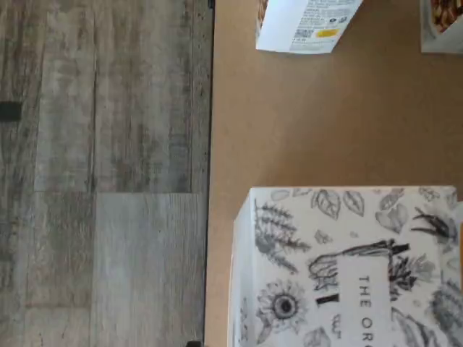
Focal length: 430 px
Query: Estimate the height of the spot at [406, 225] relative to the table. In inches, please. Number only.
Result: 7.3
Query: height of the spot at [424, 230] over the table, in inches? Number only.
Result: 7.3
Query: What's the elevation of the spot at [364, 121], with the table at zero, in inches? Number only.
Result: 0.0
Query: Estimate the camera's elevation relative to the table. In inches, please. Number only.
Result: 12.4
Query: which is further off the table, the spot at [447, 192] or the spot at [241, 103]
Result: spot at [447, 192]
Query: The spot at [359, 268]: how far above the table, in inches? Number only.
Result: 7.3
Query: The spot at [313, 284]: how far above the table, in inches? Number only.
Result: 7.3
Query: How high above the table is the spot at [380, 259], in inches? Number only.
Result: 7.3
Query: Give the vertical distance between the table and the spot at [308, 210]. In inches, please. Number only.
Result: 7.2
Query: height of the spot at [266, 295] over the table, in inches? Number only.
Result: 7.2
